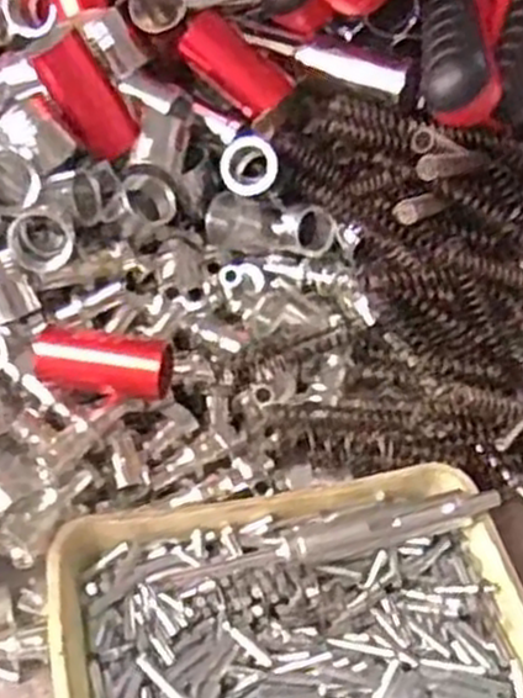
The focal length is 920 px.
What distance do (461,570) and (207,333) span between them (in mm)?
175

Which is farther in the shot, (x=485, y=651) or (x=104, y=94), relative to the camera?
(x=104, y=94)

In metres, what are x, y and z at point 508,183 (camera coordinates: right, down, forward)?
(0.139, -0.092, 0.521)

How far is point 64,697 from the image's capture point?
1.163 ft

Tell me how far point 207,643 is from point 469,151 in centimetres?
29.6

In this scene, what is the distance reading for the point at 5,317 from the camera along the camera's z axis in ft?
1.505

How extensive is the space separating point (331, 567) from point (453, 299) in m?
0.162

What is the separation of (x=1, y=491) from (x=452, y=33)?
320 mm

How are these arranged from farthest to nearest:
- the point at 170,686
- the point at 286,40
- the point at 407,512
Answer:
1. the point at 286,40
2. the point at 407,512
3. the point at 170,686

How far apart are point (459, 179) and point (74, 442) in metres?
0.246

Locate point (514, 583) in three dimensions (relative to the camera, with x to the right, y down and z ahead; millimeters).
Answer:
(113, 105, 403)

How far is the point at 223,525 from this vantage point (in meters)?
0.428

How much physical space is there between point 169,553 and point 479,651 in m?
0.145

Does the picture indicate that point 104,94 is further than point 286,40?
No

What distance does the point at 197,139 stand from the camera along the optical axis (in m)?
0.525

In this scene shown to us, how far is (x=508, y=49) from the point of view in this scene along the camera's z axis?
0.500m

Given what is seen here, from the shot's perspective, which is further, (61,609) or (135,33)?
(135,33)

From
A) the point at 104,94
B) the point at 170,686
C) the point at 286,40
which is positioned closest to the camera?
the point at 170,686

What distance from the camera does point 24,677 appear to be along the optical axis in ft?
1.311

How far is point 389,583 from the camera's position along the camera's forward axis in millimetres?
423

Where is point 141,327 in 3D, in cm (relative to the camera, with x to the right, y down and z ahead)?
(-6.1, -1.1, 46.7)

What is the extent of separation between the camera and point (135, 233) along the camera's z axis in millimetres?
486

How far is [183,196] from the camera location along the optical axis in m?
0.522
